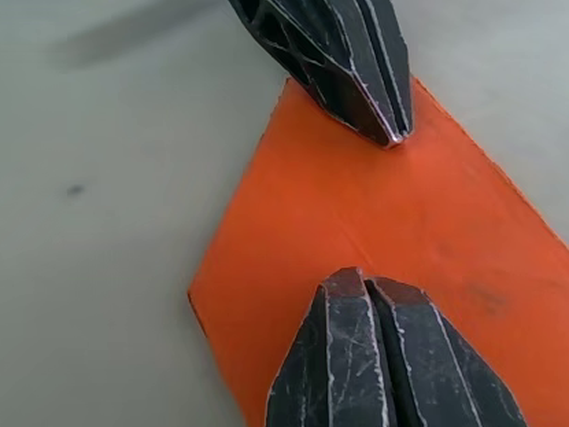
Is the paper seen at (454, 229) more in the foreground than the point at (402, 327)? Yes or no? No.
